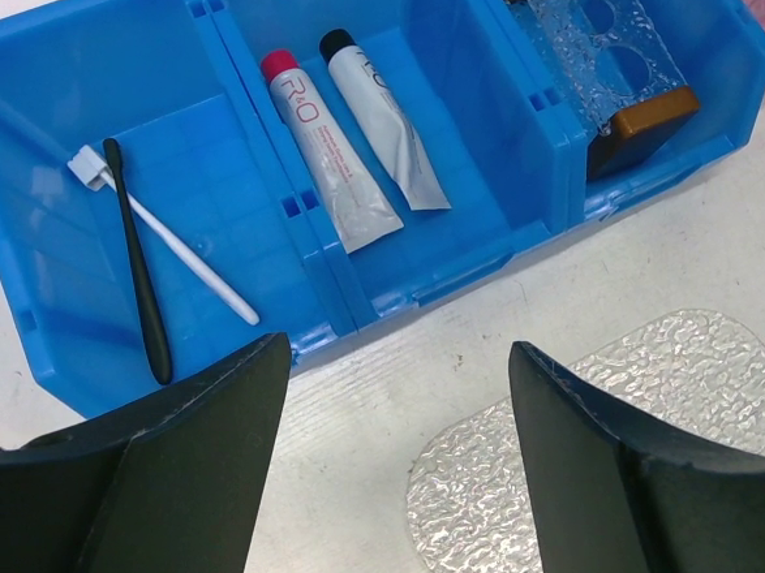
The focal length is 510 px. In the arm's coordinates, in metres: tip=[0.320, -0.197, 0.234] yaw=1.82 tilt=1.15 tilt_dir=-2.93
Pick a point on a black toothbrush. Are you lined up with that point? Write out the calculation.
Black toothbrush: pixel (154, 337)
Spot straight below the gripper: (387, 395)
Error right in the picture ≈ -0.157 m
Error up in the picture ≈ 0.035 m
Picture right, in the arm's axes = (cos(yaw), sin(yaw)) = (cos(1.82), sin(1.82)) = (-0.247, 0.969)
Picture up, in the arm's axes = (-sin(yaw), cos(yaw)) = (-0.969, -0.247)
Move = error right × picture right + error up × picture up = -0.157 × (-0.247, 0.969) + 0.035 × (-0.969, -0.247) = (0.005, -0.161) m
New position = tip + move = (0.320, -0.197) + (0.005, -0.161) = (0.325, -0.358) m
Length of the move = √(0.005² + (-0.161)²) = 0.161 m
Lined up (within 0.02 m)? 0.161 ≥ 0.02, so no
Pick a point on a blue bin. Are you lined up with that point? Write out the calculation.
Blue bin: pixel (146, 60)
Spot straight below the gripper: (387, 395)
Error right in the picture ≈ -0.165 m
Error up in the picture ≈ 0.209 m
Picture right, in the arm's axes = (cos(yaw), sin(yaw)) = (cos(1.82), sin(1.82)) = (-0.247, 0.969)
Picture up, in the arm's axes = (-sin(yaw), cos(yaw)) = (-0.969, -0.247)
Move = error right × picture right + error up × picture up = -0.165 × (-0.247, 0.969) + 0.209 × (-0.969, -0.247) = (-0.162, -0.212) m
New position = tip + move = (0.320, -0.197) + (-0.162, -0.212) = (0.158, -0.409) m
Length of the move = √((-0.162)² + (-0.212)²) = 0.267 m
Lined up (within 0.02 m)? 0.267 ≥ 0.02, so no
